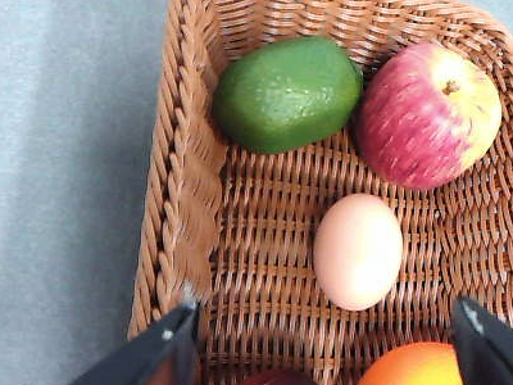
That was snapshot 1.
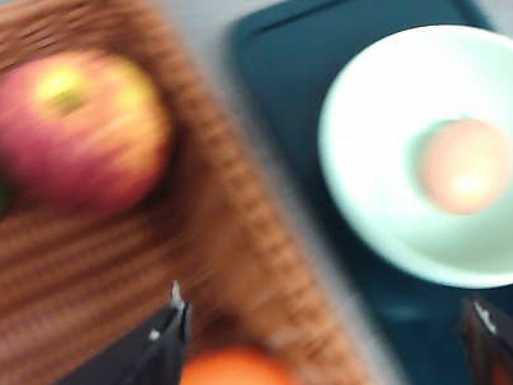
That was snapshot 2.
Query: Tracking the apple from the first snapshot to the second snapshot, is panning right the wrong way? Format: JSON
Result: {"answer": "yes"}
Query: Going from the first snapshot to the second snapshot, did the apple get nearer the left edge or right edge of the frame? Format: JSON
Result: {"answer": "left edge"}
